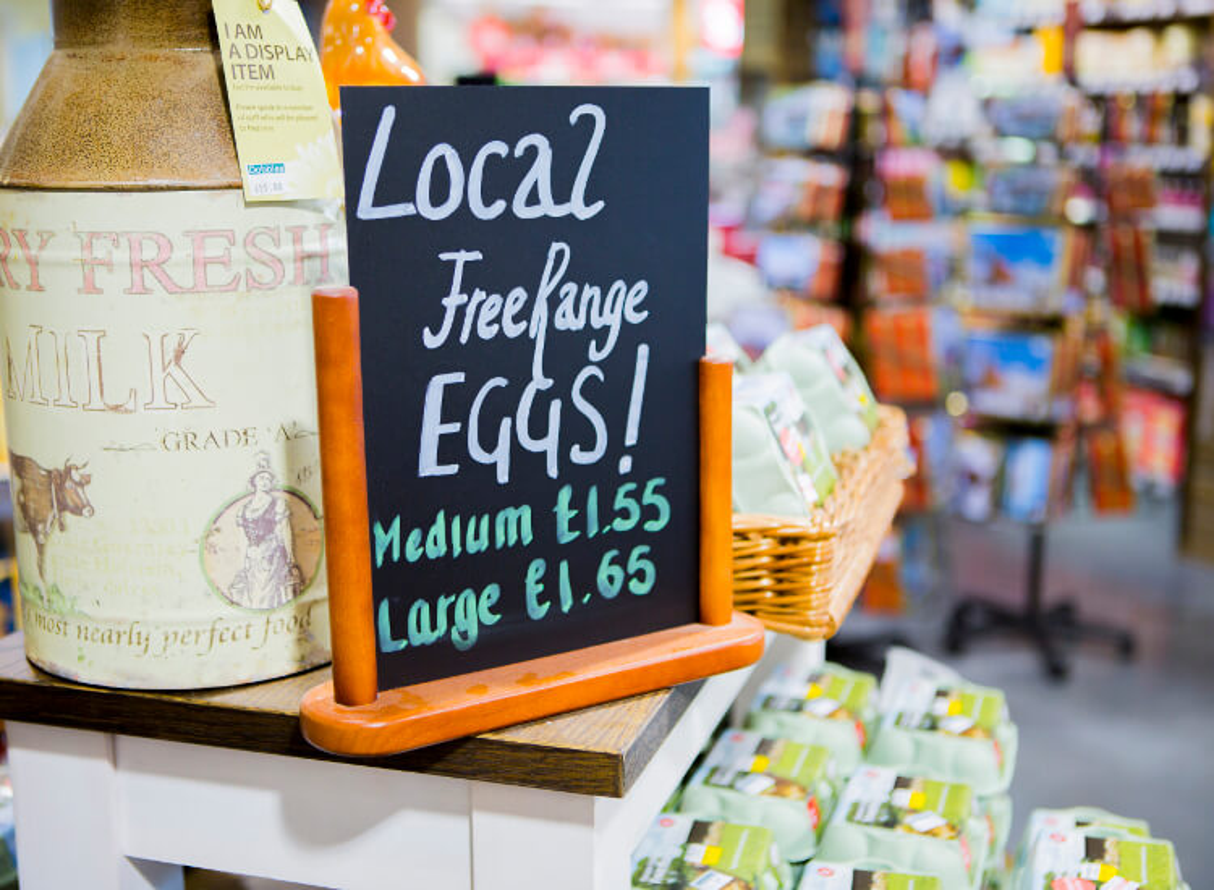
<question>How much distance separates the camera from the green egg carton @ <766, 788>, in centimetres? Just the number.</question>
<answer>141.2</answer>
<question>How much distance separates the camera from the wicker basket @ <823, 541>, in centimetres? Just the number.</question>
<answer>122.6</answer>
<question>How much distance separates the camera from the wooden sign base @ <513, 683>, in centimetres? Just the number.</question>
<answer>109.5</answer>
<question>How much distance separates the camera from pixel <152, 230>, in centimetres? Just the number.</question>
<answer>107.3</answer>
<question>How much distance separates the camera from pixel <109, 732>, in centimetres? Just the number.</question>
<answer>114.7</answer>
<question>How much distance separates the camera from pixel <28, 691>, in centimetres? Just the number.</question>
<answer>115.8</answer>
